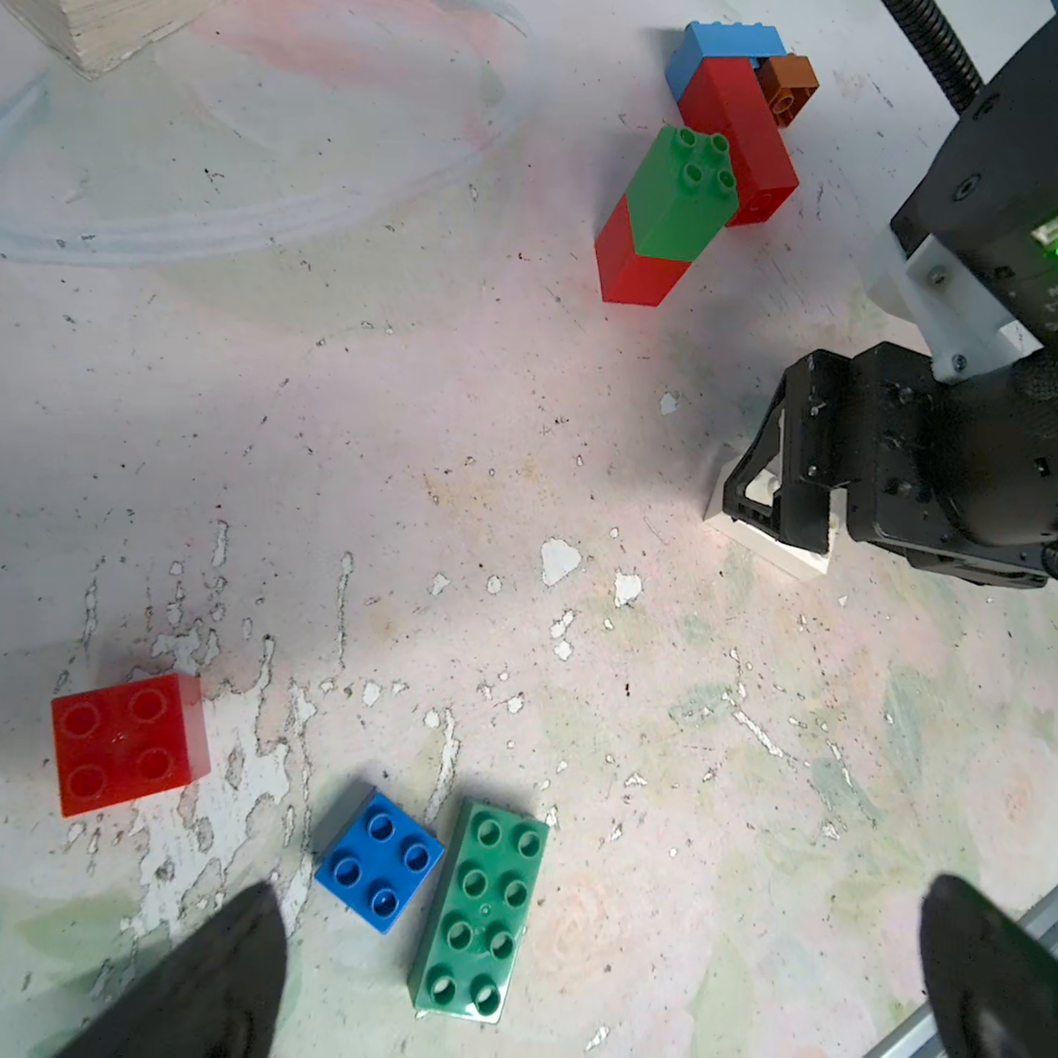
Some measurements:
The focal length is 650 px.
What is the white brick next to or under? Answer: It is under the tip of the black robot gripper on the right.
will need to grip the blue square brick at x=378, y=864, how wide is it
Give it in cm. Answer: around 3.2 cm
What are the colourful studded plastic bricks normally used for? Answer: They are toys that children click together to build things.
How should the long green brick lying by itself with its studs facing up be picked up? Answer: Grip it across its narrow width by the two long sides and lift straight up.
